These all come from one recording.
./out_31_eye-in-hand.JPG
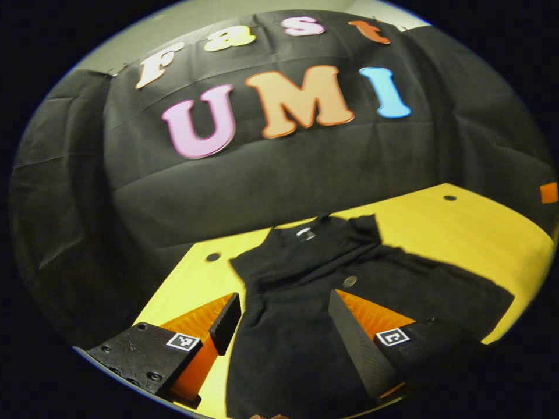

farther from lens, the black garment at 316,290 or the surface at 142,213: The surface at 142,213
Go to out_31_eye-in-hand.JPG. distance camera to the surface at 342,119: 557 millimeters
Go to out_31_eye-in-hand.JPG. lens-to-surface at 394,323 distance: 67 millimeters
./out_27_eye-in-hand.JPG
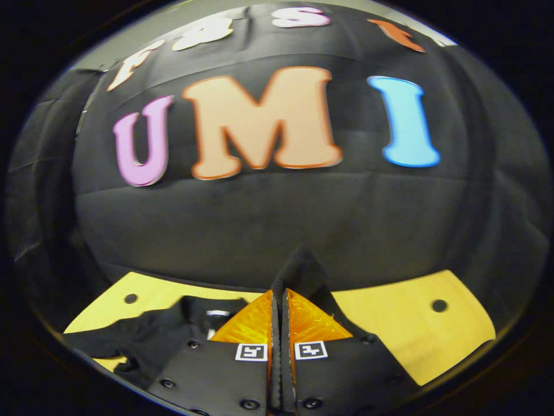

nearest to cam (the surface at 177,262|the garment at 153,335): The garment at 153,335
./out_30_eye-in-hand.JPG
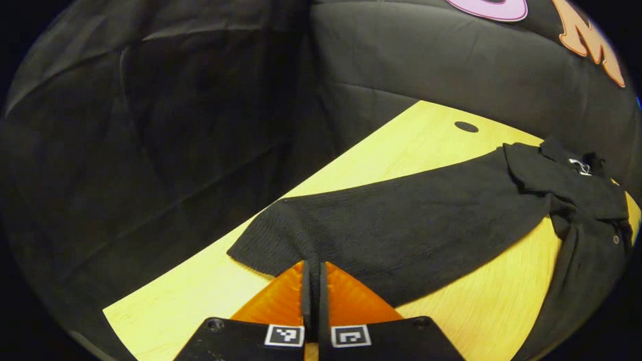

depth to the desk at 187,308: 119 millimeters
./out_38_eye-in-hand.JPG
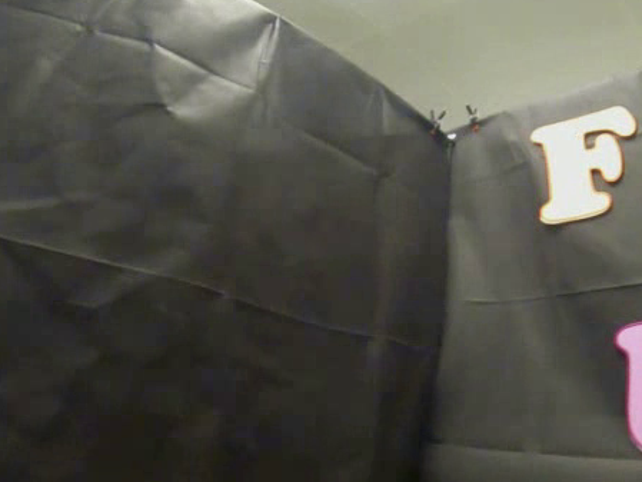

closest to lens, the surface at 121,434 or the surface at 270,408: The surface at 121,434
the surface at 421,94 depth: 1608 millimeters
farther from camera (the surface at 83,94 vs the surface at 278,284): The surface at 278,284
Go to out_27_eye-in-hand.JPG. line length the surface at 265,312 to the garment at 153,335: 401 millimeters
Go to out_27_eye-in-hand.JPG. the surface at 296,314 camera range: 97 millimeters
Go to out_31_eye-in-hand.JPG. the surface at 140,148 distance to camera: 576 millimeters
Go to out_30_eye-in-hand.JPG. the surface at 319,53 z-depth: 673 millimeters
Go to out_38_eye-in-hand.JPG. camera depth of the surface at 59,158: 515 millimeters
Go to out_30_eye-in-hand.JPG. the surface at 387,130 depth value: 364 millimeters
